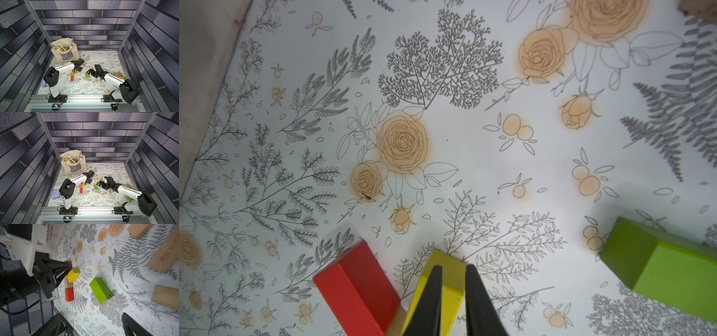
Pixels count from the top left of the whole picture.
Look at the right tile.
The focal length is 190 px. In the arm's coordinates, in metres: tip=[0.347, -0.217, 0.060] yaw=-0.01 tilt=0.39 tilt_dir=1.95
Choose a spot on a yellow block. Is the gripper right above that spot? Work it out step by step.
Yellow block: at (452, 288)
Where the gripper would land: (460, 231)
Gap right in the picture ~ -0.002 m
Gap up in the picture ~ -0.022 m
Picture right, in the arm's axes = (cos(yaw), sin(yaw)) = (cos(-0.01), sin(-0.01)) = (1.000, -0.010)
Picture up, in the arm's axes = (-sin(yaw), cos(yaw)) = (0.010, 1.000)
Move = gap right * picture right + gap up * picture up = -0.002 * (1.000, -0.010) + (-0.022) * (0.010, 1.000) = (-0.002, -0.022) m
New position = tip + move = (0.347, -0.217) + (-0.002, -0.022) = (0.345, -0.239) m
Distance to move = sqrt((-0.002)**2 + (-0.022)**2) = 0.022 m
Lined up (within 0.02 m)? 0.022 >= 0.02, so no
